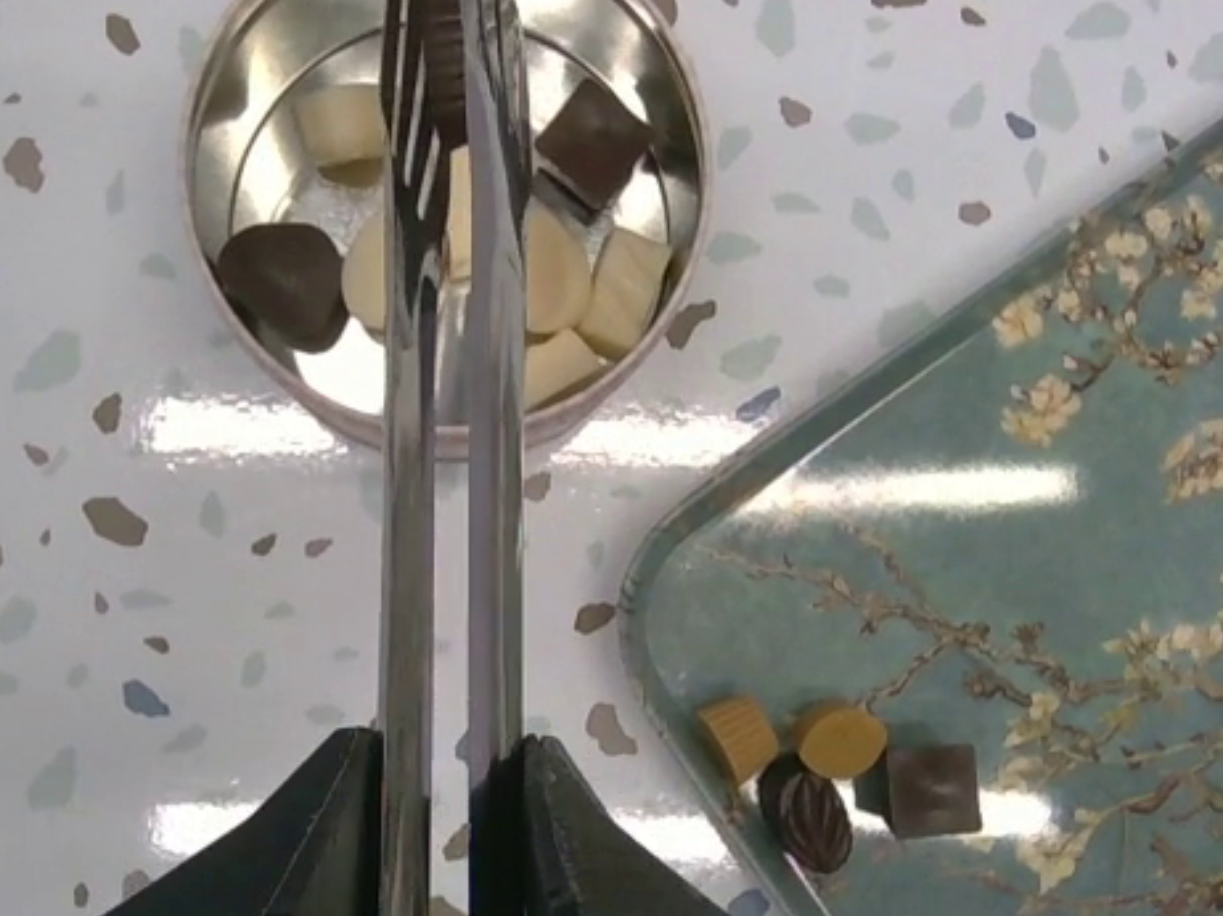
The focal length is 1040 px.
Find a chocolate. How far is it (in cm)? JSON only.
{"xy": [279, 271], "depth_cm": 28.5}
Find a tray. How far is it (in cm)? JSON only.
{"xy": [1044, 541], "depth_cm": 32.1}
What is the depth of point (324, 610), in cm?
32.0
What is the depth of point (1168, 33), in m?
0.327
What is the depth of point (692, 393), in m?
0.323
